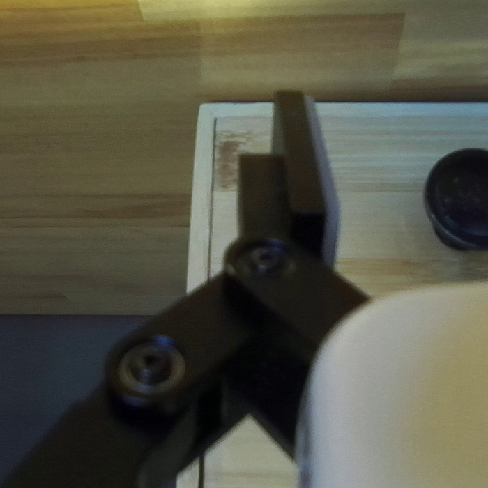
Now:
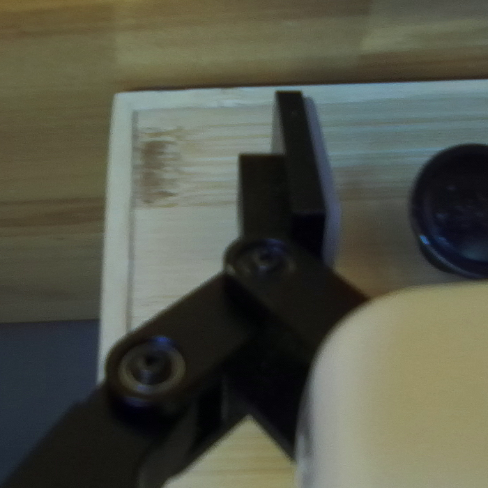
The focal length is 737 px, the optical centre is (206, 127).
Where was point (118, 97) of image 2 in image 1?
[202, 107]
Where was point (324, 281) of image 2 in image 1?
on the gripper
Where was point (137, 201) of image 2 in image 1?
[216, 186]
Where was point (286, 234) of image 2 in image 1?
on the gripper
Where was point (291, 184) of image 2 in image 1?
on the gripper
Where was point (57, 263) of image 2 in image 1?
[130, 256]
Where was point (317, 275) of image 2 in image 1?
on the gripper
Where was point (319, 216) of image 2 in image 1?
on the gripper
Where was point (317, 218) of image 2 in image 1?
on the gripper
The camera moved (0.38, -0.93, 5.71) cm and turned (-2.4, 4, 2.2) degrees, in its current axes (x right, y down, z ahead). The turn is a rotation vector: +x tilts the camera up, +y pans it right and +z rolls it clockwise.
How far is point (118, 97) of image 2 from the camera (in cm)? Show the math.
Same point in image 1: (202, 107)
Lens distortion: small
With the camera's turn undone = (202, 107) rotated by (2.4, -4, -2.2) degrees = (149, 77)
Disparity in x = 149 - 118 = 31 px
Pixels from centre = 149 - 206 = -57 px
Depth = (focal length · move right - pixels from centre · move ahead) / disparity = (737 · 0.38 - (-57) · 5.71) / 31 = (280.06 - (-325.47)) / 31 = 605.53 / 31 = 19.5 cm
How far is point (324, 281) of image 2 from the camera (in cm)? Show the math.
Same point in image 1: it moves with the camera, so can't triangulate
Depth by eye ≈ 9.8 cm
